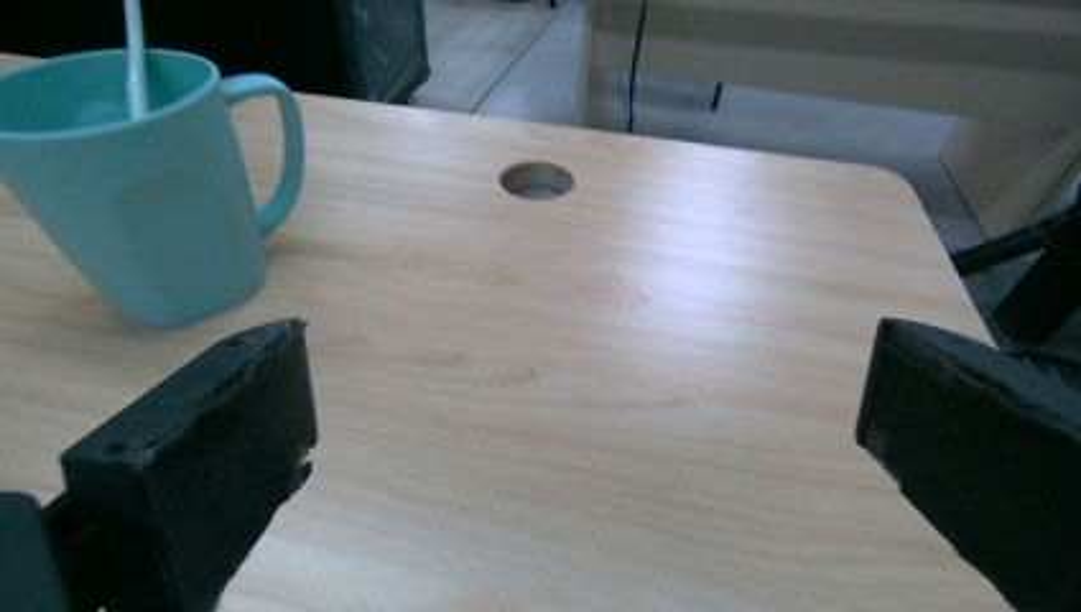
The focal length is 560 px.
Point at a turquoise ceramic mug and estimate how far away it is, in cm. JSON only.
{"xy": [128, 184], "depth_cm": 20.6}
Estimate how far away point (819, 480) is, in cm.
21.2
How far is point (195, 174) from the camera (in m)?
0.221
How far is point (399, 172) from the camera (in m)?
0.370
